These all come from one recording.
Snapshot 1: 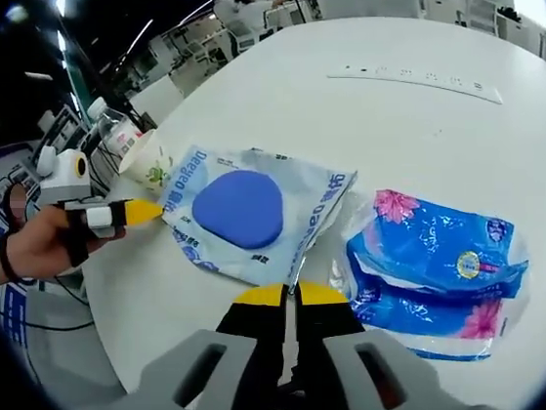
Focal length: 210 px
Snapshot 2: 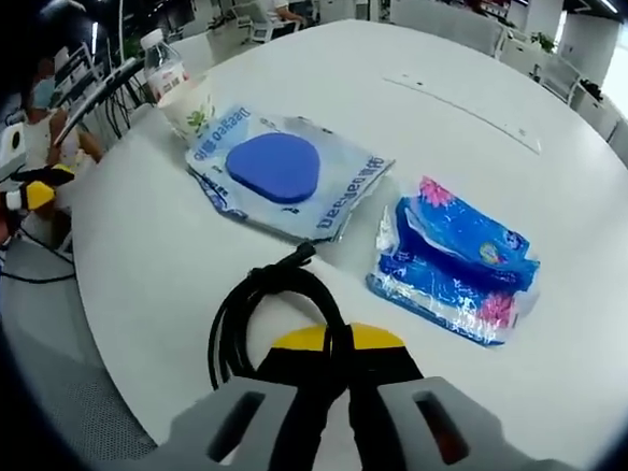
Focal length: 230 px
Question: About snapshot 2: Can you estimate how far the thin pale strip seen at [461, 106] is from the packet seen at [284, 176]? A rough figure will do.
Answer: about 292 millimetres

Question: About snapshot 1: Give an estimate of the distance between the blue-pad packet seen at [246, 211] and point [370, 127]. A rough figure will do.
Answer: about 155 millimetres

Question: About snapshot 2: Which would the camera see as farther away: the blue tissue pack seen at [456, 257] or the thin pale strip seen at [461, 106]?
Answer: the thin pale strip

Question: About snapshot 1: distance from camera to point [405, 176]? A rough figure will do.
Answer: about 150 millimetres

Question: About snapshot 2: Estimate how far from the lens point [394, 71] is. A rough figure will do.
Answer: about 313 millimetres

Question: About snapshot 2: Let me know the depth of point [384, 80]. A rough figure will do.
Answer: about 296 millimetres

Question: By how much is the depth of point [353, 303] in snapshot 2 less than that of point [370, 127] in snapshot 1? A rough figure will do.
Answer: 40 millimetres

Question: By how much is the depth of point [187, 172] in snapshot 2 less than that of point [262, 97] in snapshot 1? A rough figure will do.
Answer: 84 millimetres

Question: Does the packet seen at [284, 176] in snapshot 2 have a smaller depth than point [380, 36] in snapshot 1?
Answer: yep

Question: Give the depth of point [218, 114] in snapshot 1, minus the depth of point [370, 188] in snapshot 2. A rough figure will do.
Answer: 187 millimetres

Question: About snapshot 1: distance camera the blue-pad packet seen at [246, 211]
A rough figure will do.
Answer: about 182 millimetres

